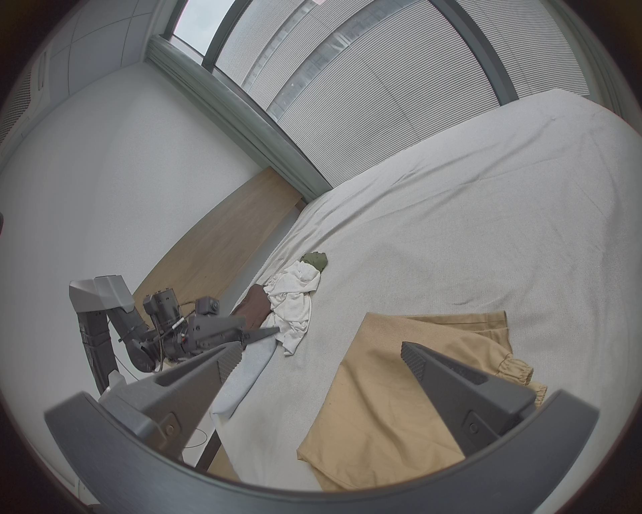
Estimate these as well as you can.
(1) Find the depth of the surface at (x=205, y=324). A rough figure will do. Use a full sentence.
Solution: Measured from the camera, the surface at (x=205, y=324) is 18 centimeters away.
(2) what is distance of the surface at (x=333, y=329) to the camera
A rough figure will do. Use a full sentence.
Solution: The distance between the lens and the surface at (x=333, y=329) is 34 centimeters.
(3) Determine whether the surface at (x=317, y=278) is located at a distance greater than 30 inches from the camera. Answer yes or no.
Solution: no
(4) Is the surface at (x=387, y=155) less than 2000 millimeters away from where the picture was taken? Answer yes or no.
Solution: yes
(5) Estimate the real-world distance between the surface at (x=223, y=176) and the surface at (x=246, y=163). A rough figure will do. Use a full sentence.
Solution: The 3D distance between the surface at (x=223, y=176) and the surface at (x=246, y=163) comes to 26 centimeters.
